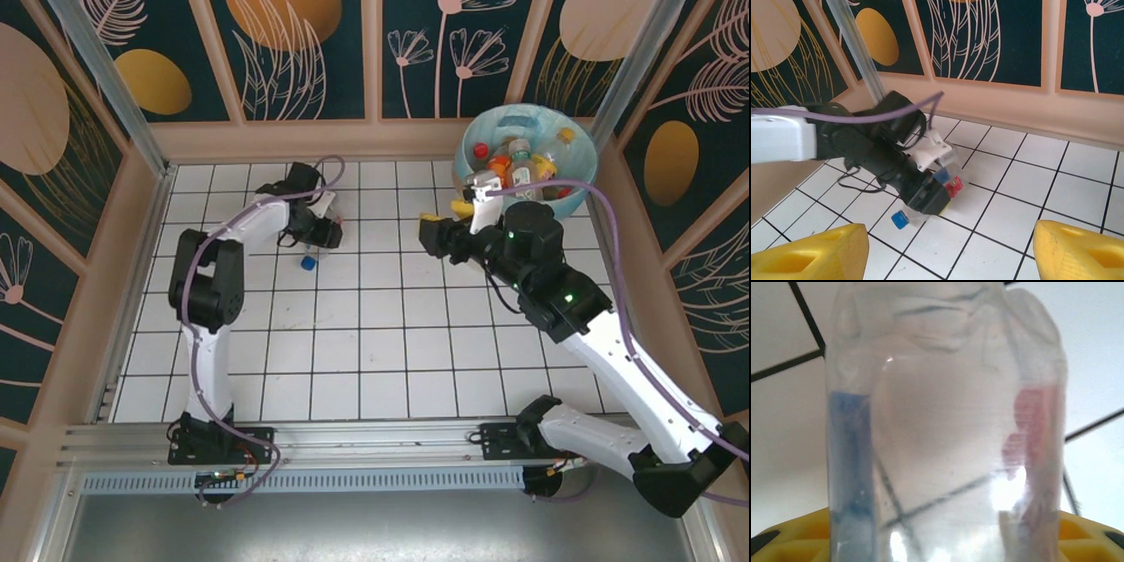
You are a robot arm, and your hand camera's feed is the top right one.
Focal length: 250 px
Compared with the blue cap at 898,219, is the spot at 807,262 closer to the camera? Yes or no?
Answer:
Yes.
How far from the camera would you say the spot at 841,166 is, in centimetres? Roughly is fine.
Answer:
73 centimetres.
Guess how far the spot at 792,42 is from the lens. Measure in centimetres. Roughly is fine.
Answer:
70 centimetres.
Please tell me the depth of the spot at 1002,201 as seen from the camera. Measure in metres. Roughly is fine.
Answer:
0.51 metres.
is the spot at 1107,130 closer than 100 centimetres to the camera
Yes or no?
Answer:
Yes.
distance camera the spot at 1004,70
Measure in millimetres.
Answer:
611 millimetres.
